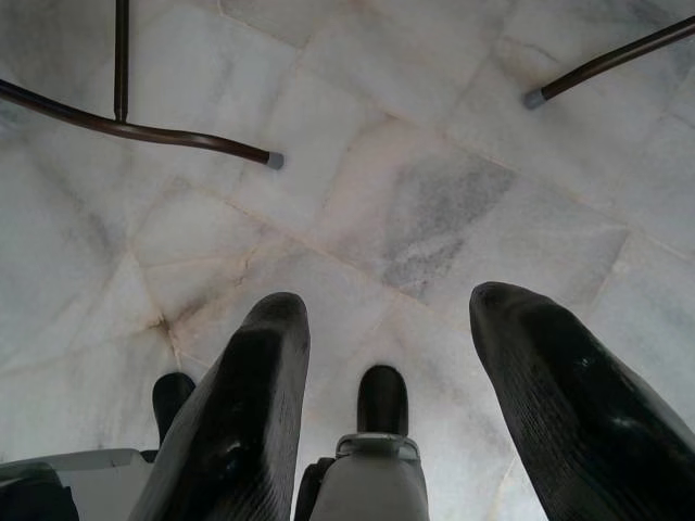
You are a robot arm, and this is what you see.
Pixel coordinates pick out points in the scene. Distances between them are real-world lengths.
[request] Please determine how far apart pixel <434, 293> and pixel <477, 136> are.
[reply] Looks like 26.3 cm.
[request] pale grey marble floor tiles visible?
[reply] yep
